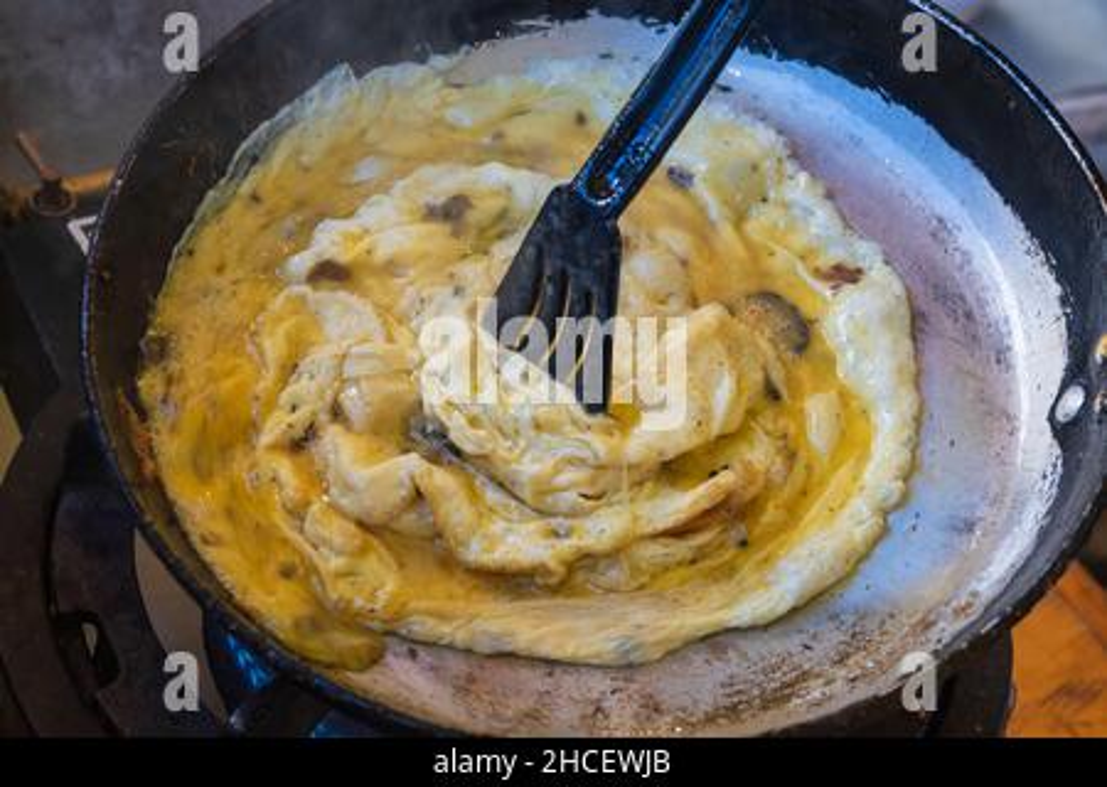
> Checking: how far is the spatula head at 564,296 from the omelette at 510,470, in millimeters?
~55 mm
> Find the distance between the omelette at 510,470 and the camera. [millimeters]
~572 mm
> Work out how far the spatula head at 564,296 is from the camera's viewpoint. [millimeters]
~567 mm
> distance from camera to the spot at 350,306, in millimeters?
~601 mm
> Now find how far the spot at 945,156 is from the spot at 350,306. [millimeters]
~205 mm
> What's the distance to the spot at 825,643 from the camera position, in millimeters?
~554 mm
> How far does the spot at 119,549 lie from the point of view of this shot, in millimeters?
~596 mm
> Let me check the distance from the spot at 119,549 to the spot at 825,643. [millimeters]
~219 mm
